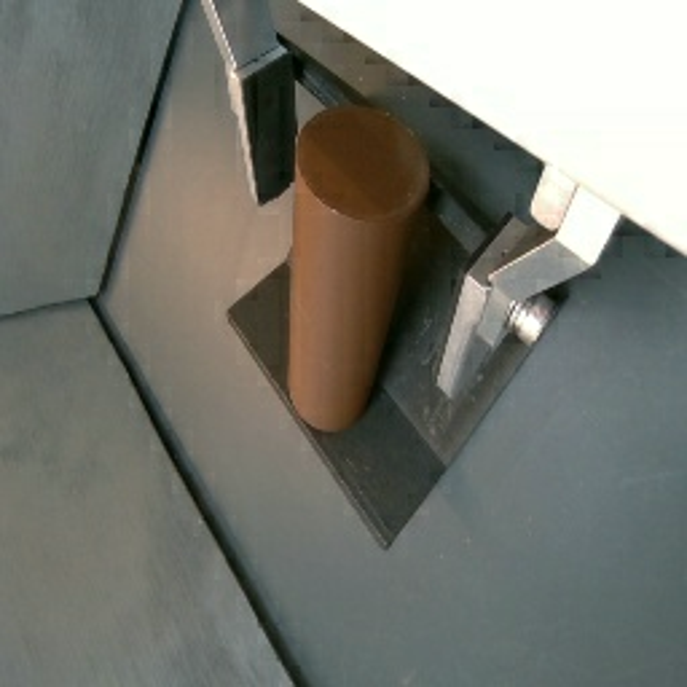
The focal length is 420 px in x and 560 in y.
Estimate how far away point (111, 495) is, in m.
0.293
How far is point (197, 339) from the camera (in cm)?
29.0
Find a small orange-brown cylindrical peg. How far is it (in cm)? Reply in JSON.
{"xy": [360, 175], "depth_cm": 11.9}
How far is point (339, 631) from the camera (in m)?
0.244
